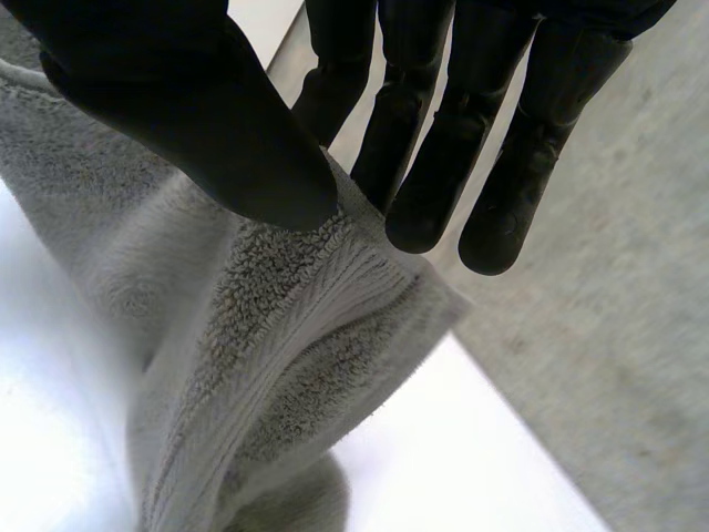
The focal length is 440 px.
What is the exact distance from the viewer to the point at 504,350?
26.50 inches

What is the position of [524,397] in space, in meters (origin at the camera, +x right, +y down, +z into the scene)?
(0.262, 0.203, 0.655)

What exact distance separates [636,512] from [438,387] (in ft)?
1.003

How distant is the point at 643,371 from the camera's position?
562 millimetres

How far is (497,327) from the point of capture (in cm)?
67.9

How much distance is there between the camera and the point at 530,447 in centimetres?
61.8

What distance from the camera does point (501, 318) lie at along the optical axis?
2.218ft

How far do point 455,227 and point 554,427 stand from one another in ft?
1.094

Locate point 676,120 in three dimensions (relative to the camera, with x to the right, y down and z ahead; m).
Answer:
(0.404, -0.176, 0.536)

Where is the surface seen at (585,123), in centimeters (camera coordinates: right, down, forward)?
(32.4, -19.2, 59.8)

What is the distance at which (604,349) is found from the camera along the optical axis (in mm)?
590

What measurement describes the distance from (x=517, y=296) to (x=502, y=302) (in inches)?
1.01

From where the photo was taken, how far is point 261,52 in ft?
3.090

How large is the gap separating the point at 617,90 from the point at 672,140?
3.80 inches

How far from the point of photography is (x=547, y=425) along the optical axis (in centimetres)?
63.5

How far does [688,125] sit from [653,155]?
0.047 m

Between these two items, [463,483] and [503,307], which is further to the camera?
[503,307]

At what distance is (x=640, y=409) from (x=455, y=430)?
24.8 centimetres

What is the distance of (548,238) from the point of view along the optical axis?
630 millimetres
